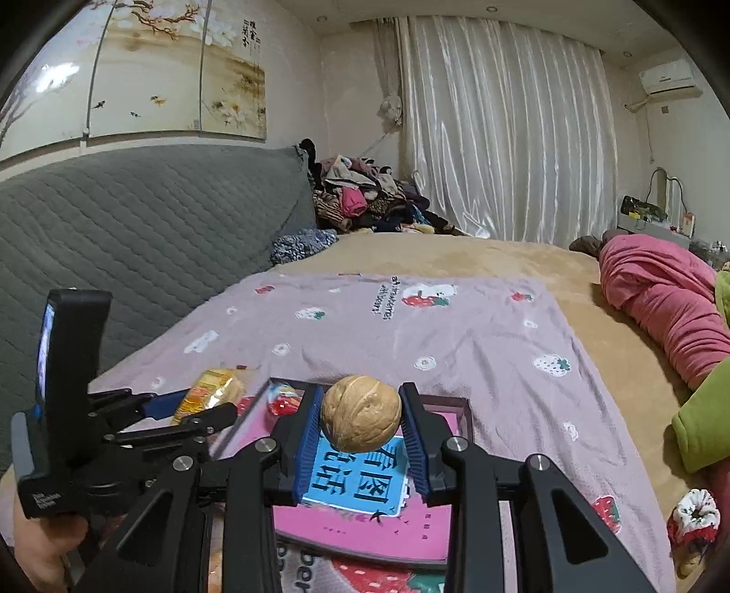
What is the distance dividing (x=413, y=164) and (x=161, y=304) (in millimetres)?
2218

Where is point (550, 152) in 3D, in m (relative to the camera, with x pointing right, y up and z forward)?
(1.692, 1.499, 1.756)

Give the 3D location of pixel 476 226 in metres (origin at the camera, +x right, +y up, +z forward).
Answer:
(0.934, 0.758, 2.079)

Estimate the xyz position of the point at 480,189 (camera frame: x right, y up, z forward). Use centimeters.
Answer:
(99.8, 109.4, 205.1)

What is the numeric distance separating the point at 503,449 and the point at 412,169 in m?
2.394

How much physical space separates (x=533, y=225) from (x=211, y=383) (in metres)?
2.693

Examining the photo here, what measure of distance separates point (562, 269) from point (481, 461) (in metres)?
1.154

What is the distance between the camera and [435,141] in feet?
6.481

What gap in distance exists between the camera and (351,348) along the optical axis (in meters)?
0.519

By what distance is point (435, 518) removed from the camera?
0.232m

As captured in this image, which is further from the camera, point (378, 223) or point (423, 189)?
point (423, 189)

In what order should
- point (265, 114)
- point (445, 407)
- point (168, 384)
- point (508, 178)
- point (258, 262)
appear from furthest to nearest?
point (508, 178)
point (265, 114)
point (258, 262)
point (168, 384)
point (445, 407)

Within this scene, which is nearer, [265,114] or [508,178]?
[265,114]

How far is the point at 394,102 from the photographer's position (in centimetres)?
196.6

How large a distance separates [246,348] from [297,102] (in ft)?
7.053

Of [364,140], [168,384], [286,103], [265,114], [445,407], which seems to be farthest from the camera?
[364,140]

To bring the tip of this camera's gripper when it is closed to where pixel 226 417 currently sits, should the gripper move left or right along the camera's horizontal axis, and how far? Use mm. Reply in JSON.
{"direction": "left", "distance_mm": 103}

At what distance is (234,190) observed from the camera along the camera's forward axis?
0.989 meters

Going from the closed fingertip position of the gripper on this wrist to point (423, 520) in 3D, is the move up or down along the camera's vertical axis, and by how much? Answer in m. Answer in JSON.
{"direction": "down", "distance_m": 0.174}

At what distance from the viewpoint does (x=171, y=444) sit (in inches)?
4.68

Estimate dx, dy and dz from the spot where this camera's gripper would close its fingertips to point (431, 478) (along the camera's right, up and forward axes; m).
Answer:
(0.017, -0.006, -0.065)

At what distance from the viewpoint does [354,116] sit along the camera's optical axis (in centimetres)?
214.2

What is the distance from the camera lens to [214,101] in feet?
3.086

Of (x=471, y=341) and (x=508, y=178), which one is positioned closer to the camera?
(x=471, y=341)

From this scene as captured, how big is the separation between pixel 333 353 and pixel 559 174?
8.723ft

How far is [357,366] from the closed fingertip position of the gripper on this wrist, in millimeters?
340

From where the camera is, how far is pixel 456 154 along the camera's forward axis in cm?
197.7
